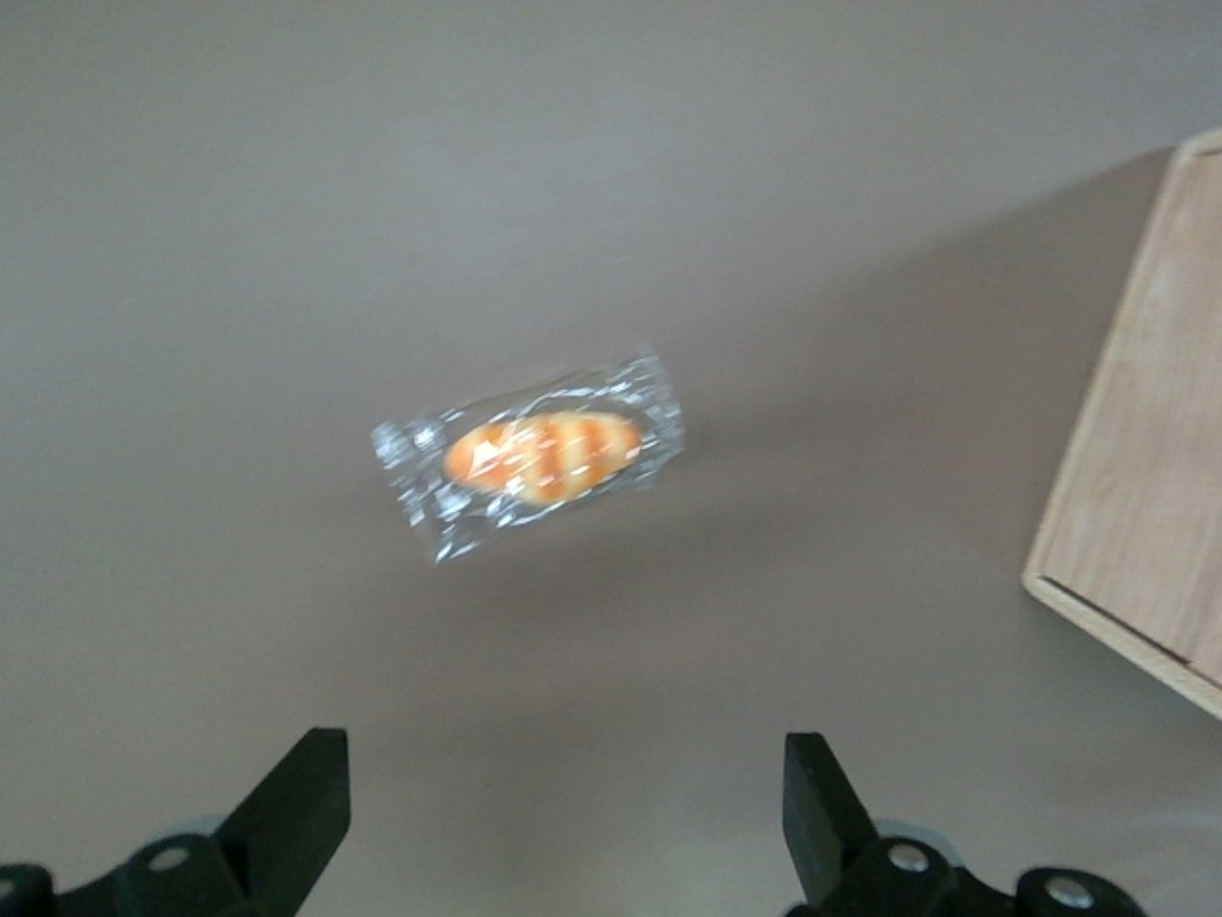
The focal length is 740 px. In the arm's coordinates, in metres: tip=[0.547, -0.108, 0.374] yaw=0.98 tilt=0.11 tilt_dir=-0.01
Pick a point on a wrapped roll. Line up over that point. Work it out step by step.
Wrapped roll: pixel (535, 455)
Going straight down, the gripper lands at: (564, 423)
Error right in the image ≈ -0.019 m
Error up in the image ≈ -0.019 m
Image right, in the arm's axes = (cos(yaw), sin(yaw)) = (cos(0.98), sin(0.98)) = (0.557, 0.830)
Image up, in the arm's axes = (-sin(yaw), cos(yaw)) = (-0.830, 0.557)
Move = error right · image right + error up · image up = -0.019 · (0.557, 0.830) + (-0.019) · (-0.830, 0.557) = (0.005, -0.026) m
New position = tip + move = (0.547, -0.108) + (0.005, -0.026) = (0.552, -0.134) m
Distance to move = √(0.005² + (-0.026)²) = 0.026 m
Lined up before moving (within 0.02 m)? 0.026 ≥ 0.02, so no
